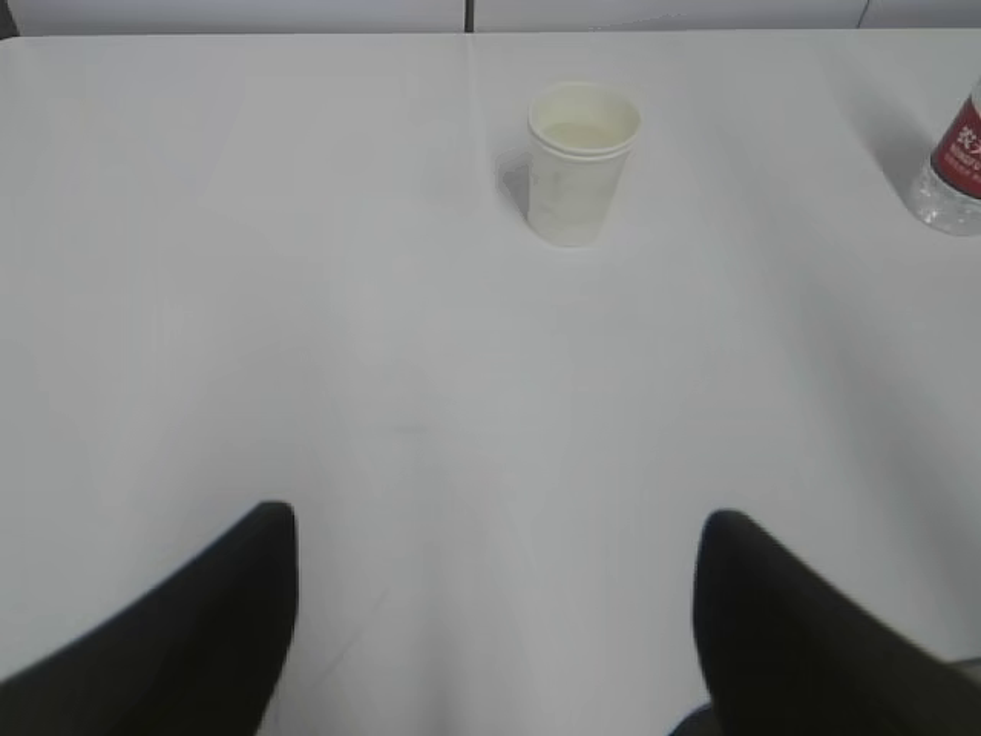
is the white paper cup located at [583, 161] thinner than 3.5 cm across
no
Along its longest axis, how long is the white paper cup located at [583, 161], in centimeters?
roughly 10.1 cm
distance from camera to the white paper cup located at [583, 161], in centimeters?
roughly 43.9 cm
